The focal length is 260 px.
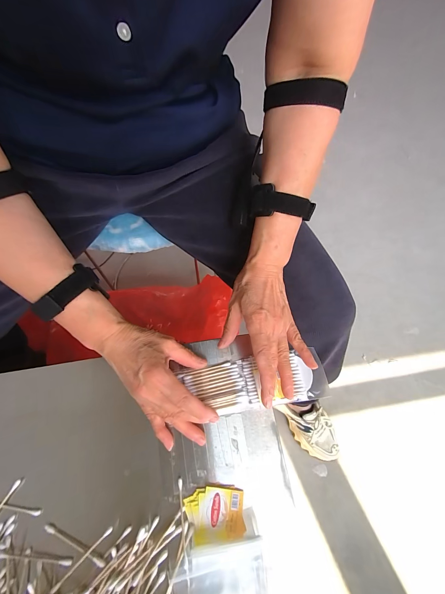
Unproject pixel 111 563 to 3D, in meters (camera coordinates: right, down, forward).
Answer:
(-0.110, 0.263, 0.256)

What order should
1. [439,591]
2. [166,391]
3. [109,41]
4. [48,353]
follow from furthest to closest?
[439,591] > [48,353] > [166,391] > [109,41]

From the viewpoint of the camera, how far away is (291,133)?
10.08 inches

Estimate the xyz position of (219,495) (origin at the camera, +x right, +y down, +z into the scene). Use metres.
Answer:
(-0.003, 0.216, 0.282)

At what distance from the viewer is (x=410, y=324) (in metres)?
0.882

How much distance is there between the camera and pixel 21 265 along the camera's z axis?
24.0cm

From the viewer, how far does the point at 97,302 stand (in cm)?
28.1

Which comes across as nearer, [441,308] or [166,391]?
[166,391]

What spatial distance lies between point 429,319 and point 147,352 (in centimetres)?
99.6

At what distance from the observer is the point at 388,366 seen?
2.667 feet

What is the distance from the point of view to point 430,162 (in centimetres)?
129.2

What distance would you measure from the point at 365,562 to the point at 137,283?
0.957 m

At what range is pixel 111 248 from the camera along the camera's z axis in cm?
45.9

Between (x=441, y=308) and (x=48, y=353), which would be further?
(x=441, y=308)

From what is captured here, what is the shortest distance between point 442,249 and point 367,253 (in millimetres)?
307

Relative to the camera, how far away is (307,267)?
13.95 inches

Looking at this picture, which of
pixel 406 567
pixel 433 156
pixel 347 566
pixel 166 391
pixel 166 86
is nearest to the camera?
pixel 166 86

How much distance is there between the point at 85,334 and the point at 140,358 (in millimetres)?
64

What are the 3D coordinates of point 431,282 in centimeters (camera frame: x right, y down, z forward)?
(79.4, -5.3, 98.6)

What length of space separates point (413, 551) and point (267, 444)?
98.5 centimetres

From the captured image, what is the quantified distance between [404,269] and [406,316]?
0.235 meters

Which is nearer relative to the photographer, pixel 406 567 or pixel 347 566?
pixel 347 566

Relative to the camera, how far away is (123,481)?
485 millimetres
